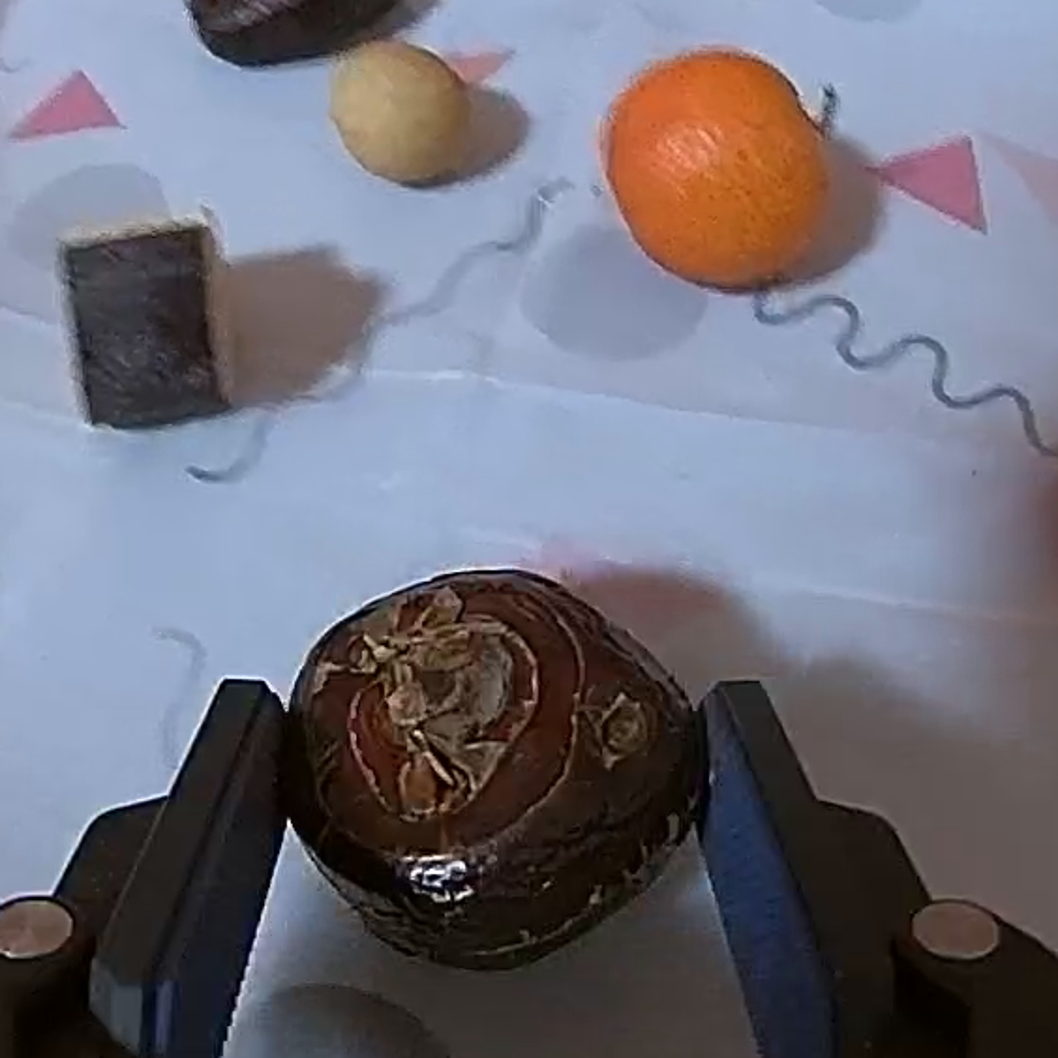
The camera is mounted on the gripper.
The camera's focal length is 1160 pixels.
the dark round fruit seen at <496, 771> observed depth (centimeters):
10.4
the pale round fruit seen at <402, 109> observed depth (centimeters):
20.1
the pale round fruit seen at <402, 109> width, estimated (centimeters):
2.5
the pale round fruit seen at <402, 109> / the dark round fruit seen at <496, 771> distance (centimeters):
13.1
